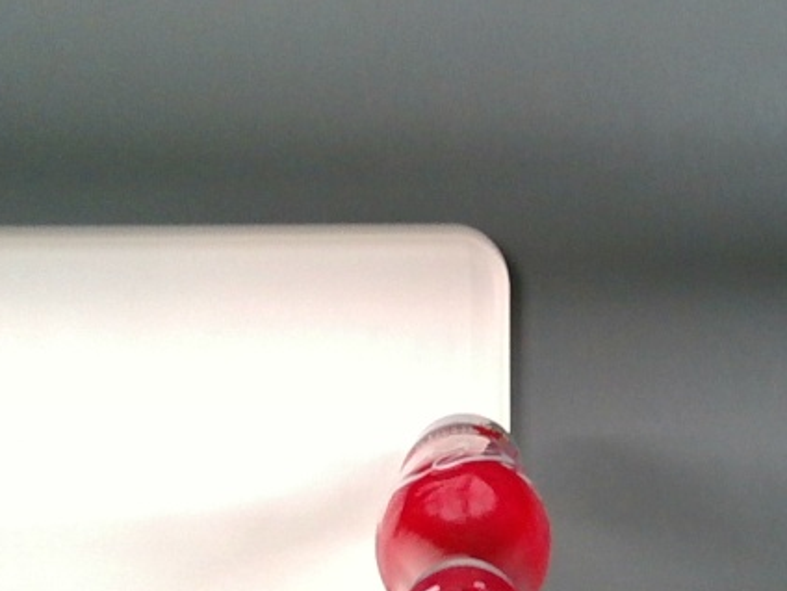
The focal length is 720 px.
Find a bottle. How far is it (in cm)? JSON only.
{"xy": [464, 526], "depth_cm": 17.4}
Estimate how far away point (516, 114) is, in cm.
43.3
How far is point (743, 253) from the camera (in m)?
0.438
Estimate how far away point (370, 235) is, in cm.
43.5
